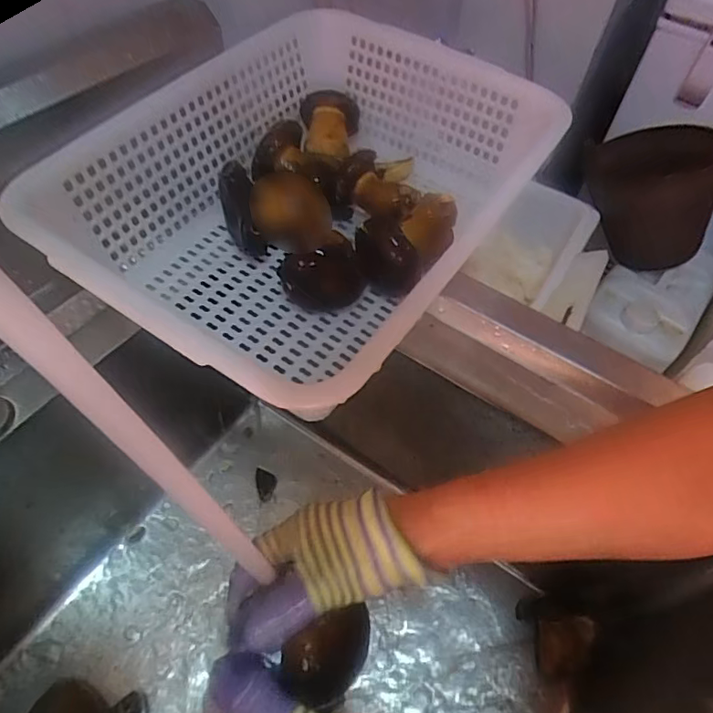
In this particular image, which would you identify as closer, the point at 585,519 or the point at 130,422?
the point at 130,422

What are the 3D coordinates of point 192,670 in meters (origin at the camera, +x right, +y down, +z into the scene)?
(-0.162, 0.311, 0.537)

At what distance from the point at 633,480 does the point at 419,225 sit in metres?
0.25

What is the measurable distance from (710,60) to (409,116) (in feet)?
2.41

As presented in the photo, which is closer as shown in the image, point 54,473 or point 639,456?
point 639,456

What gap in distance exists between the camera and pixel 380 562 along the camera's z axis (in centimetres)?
29.9

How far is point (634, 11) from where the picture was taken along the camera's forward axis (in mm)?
1059

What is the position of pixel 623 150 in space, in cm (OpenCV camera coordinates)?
(52.4, -40.4, 100.2)

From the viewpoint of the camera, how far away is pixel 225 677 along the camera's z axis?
273mm

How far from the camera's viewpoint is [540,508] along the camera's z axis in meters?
0.30

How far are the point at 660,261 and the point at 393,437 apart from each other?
0.80 meters

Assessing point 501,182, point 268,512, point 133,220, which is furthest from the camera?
point 268,512

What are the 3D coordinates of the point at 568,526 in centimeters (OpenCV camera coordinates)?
(12.4, 9.9, 30.5)

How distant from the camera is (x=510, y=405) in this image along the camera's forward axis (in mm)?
436

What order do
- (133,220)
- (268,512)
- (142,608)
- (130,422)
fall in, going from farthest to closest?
(268,512) > (142,608) > (133,220) > (130,422)

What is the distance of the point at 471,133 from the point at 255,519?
481 mm

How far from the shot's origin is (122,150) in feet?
1.14

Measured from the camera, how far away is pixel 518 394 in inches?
17.29

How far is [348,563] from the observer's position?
0.30 m

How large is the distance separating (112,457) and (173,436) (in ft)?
0.22

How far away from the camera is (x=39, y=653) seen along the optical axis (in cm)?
53.4

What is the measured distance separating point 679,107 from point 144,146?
104.5 centimetres
